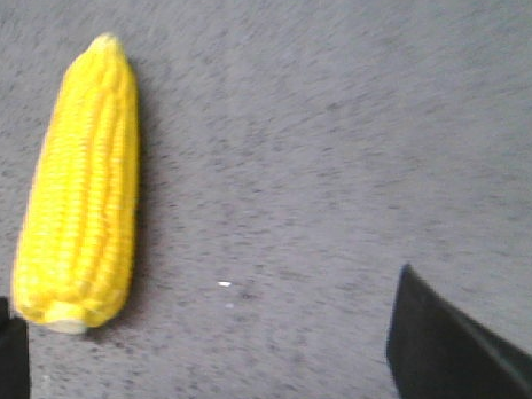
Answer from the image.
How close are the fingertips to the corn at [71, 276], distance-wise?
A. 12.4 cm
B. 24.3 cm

A

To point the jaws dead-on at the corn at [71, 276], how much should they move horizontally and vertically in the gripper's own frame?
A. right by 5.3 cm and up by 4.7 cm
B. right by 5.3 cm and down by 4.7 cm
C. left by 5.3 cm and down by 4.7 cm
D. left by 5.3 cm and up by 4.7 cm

C

